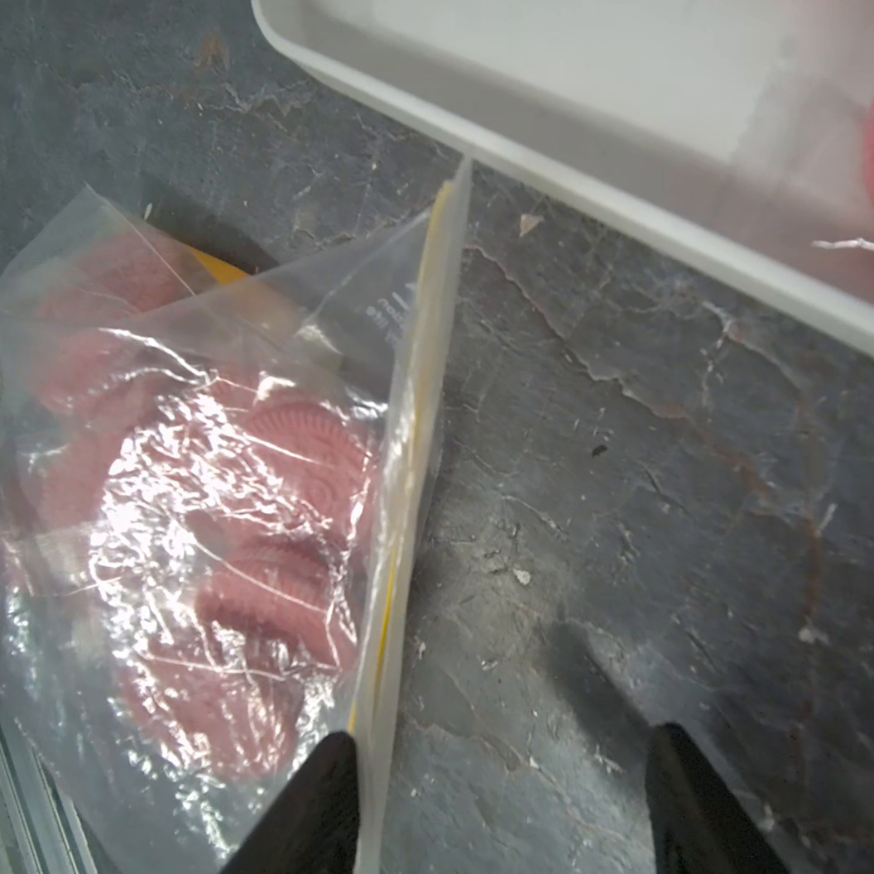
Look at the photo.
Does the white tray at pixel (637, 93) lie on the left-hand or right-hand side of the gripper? right
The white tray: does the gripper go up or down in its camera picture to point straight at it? up
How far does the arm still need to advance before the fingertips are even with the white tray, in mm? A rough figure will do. 70
